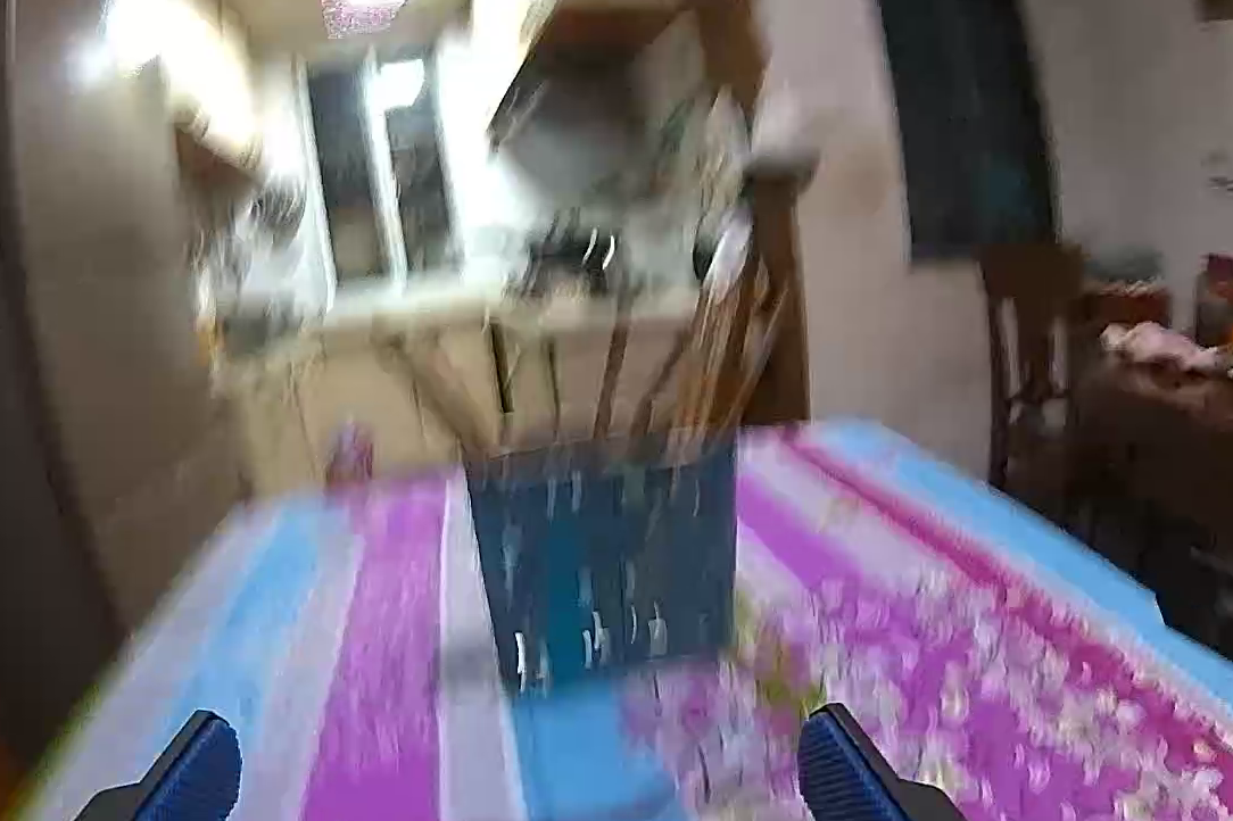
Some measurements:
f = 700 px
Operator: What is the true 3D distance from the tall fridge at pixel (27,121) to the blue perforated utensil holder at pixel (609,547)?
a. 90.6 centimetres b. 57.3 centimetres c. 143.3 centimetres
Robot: a. 90.6 centimetres
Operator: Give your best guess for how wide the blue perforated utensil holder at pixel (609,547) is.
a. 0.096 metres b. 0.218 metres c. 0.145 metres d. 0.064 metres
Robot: c. 0.145 metres
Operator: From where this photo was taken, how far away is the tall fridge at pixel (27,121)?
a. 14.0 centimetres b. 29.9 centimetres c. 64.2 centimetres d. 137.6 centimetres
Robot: c. 64.2 centimetres
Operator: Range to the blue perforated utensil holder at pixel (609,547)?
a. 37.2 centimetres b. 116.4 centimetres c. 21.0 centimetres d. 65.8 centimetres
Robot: a. 37.2 centimetres
